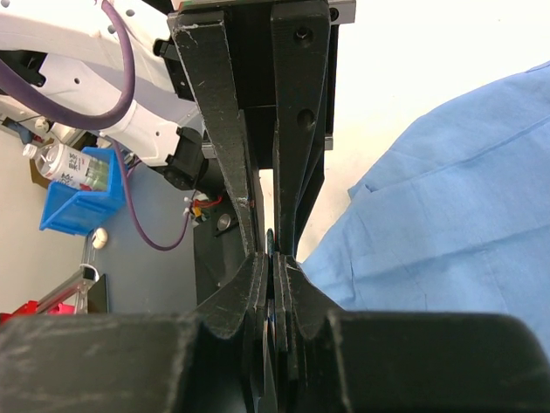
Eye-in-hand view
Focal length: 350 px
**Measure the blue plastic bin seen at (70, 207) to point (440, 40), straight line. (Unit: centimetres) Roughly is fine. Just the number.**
85

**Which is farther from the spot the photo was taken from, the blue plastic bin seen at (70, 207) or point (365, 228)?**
blue plastic bin seen at (70, 207)

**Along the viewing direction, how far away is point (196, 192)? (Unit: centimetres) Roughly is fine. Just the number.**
69

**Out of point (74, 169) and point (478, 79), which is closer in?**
point (478, 79)

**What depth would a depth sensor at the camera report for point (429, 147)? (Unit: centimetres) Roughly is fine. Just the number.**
41

